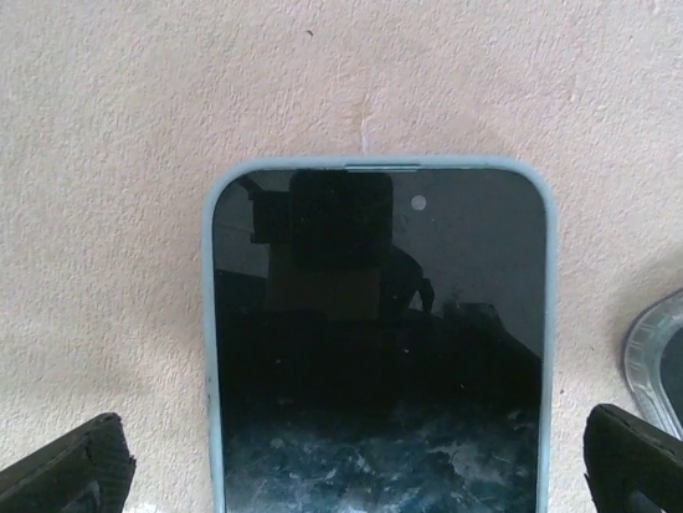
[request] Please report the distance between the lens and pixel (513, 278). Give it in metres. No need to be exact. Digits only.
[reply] 0.10
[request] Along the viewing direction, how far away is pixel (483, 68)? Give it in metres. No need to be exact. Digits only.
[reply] 0.11
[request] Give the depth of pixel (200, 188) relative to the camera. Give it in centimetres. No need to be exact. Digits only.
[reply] 11
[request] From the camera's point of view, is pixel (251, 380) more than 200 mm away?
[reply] No.
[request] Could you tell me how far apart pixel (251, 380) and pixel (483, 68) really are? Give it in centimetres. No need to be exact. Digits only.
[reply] 9
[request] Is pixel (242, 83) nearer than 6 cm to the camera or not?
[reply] No.
